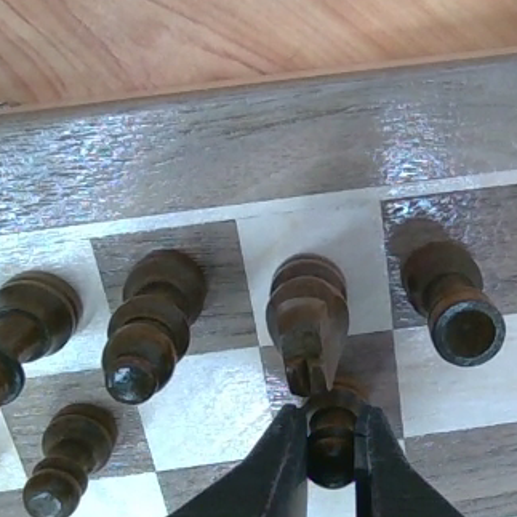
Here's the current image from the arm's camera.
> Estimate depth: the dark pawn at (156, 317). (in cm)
12.3
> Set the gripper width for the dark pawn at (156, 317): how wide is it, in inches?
0.5
